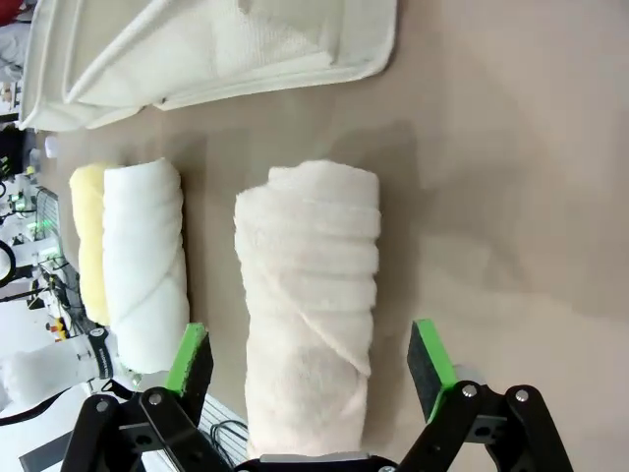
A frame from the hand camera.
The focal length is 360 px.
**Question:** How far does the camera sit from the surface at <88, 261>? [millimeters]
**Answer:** 394 millimeters

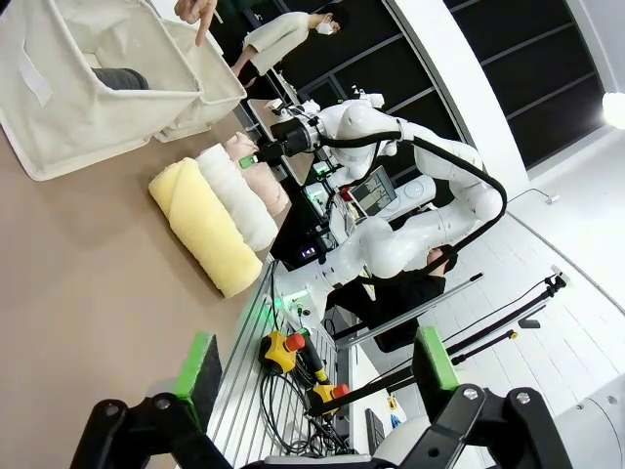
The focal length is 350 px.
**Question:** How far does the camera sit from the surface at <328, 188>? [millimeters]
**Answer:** 2167 millimeters

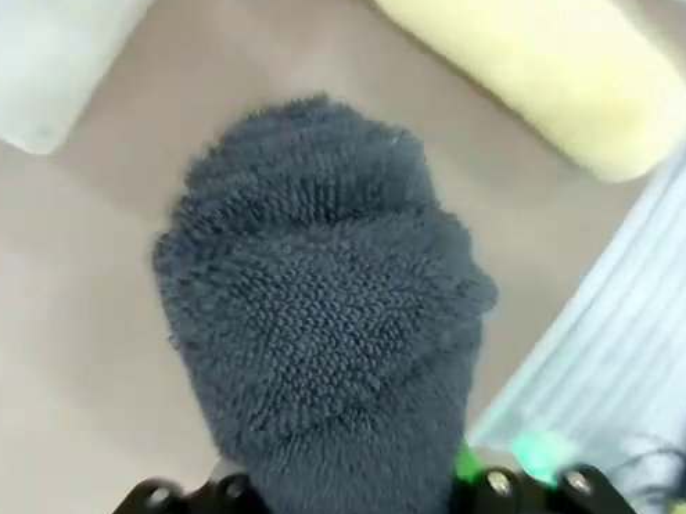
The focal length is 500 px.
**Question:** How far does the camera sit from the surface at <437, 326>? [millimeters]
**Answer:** 98 millimeters

